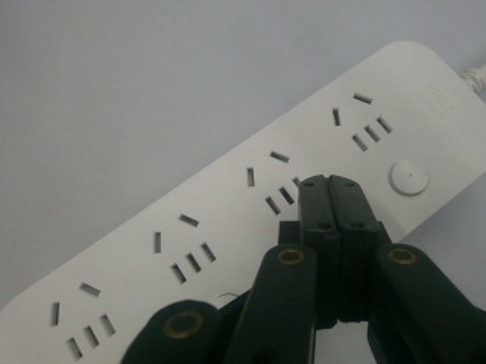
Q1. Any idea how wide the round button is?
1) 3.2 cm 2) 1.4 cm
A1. 2

